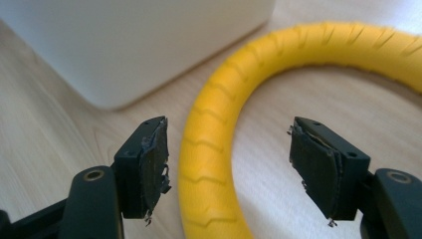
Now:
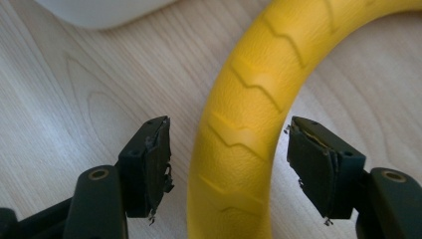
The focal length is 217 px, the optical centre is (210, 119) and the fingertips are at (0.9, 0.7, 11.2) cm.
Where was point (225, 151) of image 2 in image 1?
[194, 147]
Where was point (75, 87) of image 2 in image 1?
[99, 146]
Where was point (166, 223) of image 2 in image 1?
[167, 230]
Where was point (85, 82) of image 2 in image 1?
[106, 142]
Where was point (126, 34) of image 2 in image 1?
[133, 109]
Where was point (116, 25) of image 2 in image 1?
[126, 104]
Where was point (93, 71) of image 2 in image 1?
[111, 134]
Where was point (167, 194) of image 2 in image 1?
[164, 195]
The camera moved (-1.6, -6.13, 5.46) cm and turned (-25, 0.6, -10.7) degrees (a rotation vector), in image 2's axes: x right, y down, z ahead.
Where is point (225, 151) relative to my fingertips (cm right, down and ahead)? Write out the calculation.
Same point in image 1: (194, 147)
Lens distortion: small
Corrected for the turn = (194, 147) rotated by (25, -0.6, 10.7) degrees = (195, 47)
Parallax in y = 47 - 151 = -104 px
Pixels from centre = 47 - 119 = -72 px
Depth = (focal length * move down - pixels from centre * move ahead) / parallax = (217 * (-6.13) - (-72) * 5.46) / (-104) = (-1330.21 - (-393.12)) / (-104) = -937.09 / (-104) = 9.0 cm
Right of the camera = (x - centre x) * depth / focal length = (225 - 210) * 9.0 / 217 = 0.6 cm
Down from the camera = (y - centre y) * depth / focal length = (151 - 119) * 9.0 / 217 = 1.3 cm
From the fingertips = (right, down, depth) - fingertips = (0.6, 1.3, 9.0) - (0.9, 0.7, 11.2) = (-0.3, 0.6, -2.2) cm
Is that point where the fingertips would close? yes
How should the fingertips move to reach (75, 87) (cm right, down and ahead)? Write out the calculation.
Same point in image 1: (99, 146)
Lens distortion: small
Corrected for the turn = (99, 146) rotated by (25, -0.6, 10.7) degrees = (95, 26)
Parallax in y = 26 - 87 = -61 px
Pixels from centre = 26 - 119 = -93 px
Depth = (focal length * move down - pixels from centre * move ahead) / parallax = (217 * (-6.13) - (-93) * 5.46) / (-61) = (-1330.21 - (-507.78)) / (-61) = -822.43 / (-61) = 13.5 cm
Right of the camera = (x - centre x) * depth / focal length = (75 - 210) * 13.5 / 217 = -8.4 cm
Down from the camera = (y - centre y) * depth / focal length = (87 - 119) * 13.5 / 217 = -2.0 cm
From the fingertips = (right, down, depth) - fingertips = (-8.4, -2.0, 13.5) - (0.9, 0.7, 11.2) = (-9.3, -2.7, 2.3) cm
Is that point where the fingertips would close? no
